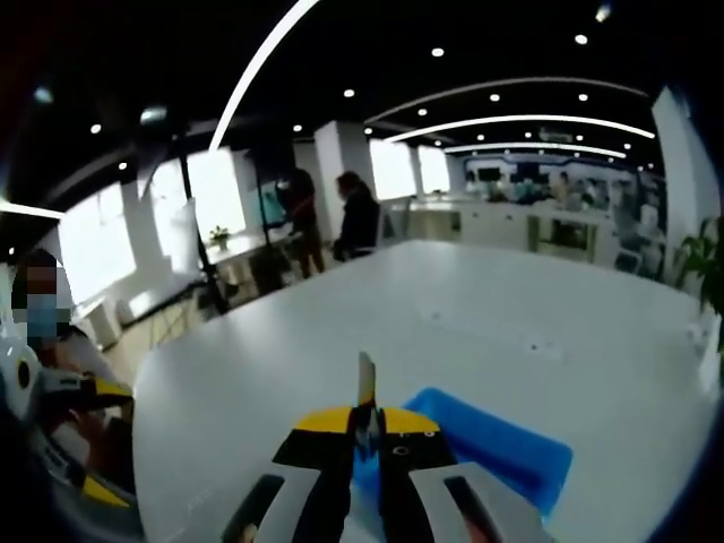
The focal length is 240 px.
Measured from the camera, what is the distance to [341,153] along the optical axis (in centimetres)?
327.1

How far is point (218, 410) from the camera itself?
28.3cm

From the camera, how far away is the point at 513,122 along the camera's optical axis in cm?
323.9

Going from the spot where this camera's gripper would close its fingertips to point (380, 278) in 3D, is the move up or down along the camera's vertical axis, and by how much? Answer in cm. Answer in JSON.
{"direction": "up", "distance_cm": 8.7}

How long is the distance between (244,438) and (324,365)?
0.175m

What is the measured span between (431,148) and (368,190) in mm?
4290

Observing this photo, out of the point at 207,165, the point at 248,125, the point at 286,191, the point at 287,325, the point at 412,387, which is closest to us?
the point at 412,387

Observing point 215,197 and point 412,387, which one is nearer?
point 412,387

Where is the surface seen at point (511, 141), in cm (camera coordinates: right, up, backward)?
(314.4, 312.1, -371.8)

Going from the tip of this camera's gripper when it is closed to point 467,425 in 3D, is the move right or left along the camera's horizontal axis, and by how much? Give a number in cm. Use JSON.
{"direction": "right", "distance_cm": 9.8}

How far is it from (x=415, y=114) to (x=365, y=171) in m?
1.524

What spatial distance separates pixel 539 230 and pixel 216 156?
4.962 metres

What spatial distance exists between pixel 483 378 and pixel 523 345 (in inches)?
4.22

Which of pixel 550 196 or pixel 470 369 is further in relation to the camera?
pixel 550 196

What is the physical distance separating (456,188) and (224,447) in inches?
233.74

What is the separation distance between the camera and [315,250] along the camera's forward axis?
257.3cm

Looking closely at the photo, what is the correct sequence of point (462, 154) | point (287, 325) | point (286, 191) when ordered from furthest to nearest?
point (462, 154), point (286, 191), point (287, 325)

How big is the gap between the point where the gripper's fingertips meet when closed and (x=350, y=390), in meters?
0.206

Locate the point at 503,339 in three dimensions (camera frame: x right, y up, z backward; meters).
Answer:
(0.235, -0.089, -0.351)

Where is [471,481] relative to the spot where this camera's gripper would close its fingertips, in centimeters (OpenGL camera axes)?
(2.6, 0.8, 8.0)

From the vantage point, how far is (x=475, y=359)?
327 millimetres

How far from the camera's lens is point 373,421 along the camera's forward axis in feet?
0.302

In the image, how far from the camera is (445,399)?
0.212 meters

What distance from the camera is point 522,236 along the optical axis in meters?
1.967

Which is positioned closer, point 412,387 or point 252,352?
point 412,387

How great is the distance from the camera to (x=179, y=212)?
555mm

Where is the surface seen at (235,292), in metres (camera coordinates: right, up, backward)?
(-1.232, -0.048, -2.050)
